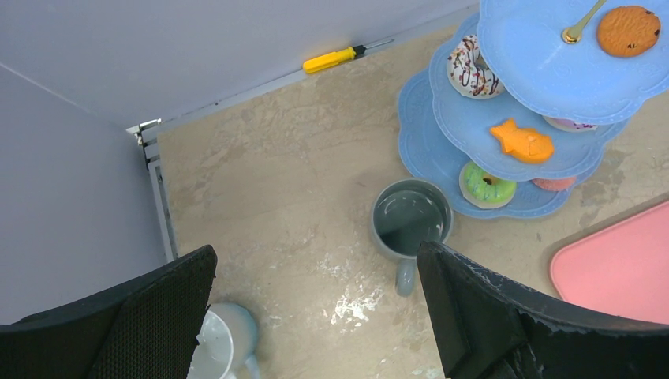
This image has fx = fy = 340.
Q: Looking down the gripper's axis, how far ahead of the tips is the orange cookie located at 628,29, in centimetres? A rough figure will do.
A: 18 centimetres.
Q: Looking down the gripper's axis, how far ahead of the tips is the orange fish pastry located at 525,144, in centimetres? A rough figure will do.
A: 19 centimetres.
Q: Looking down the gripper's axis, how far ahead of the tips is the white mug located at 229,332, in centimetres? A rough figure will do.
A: 6 centimetres.
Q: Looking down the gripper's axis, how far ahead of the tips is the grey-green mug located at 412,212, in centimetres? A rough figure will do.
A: 20 centimetres.
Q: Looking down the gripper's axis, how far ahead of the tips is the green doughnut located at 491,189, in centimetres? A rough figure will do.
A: 20 centimetres.
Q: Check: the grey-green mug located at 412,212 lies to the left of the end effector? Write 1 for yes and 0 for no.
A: 0
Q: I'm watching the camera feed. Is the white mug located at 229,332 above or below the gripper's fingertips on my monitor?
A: Below.
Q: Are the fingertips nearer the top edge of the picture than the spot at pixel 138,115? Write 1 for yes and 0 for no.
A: 0.
